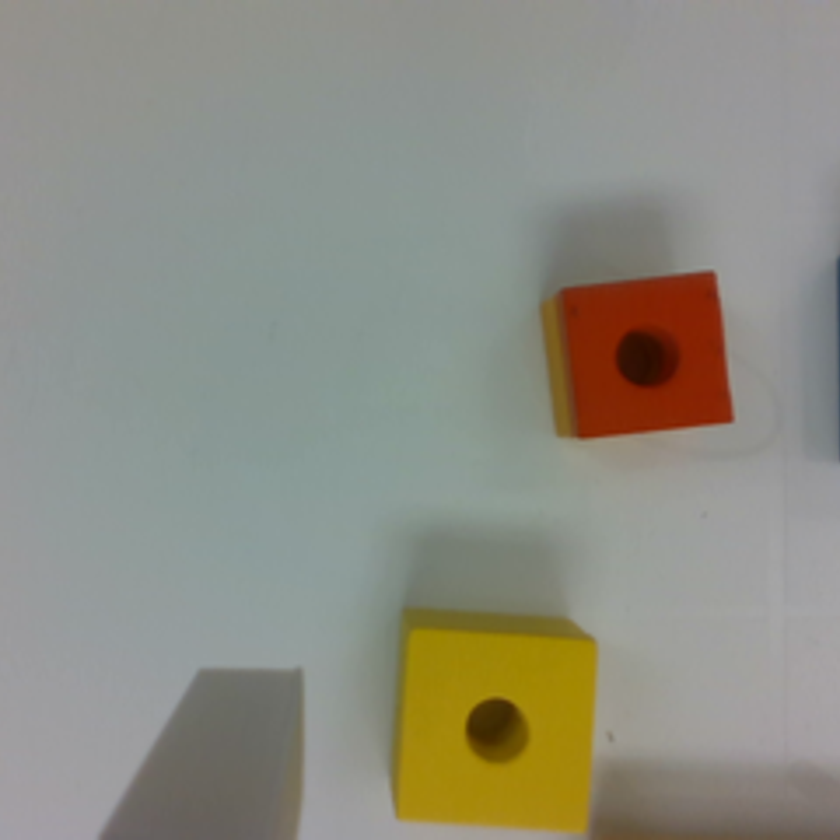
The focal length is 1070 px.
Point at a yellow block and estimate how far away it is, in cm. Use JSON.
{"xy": [495, 719], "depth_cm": 29.6}
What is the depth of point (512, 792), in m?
0.280
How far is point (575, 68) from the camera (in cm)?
30.7
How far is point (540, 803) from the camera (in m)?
0.279
